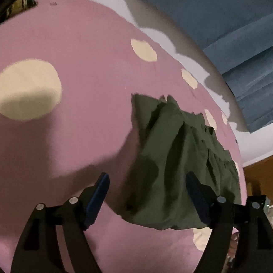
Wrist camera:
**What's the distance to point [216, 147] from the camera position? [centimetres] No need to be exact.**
38

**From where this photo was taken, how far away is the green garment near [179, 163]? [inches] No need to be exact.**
7

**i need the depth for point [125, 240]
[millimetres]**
111

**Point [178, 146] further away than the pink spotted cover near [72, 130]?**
yep

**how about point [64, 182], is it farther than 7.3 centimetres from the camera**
yep

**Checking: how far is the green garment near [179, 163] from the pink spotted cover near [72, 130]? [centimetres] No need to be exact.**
14

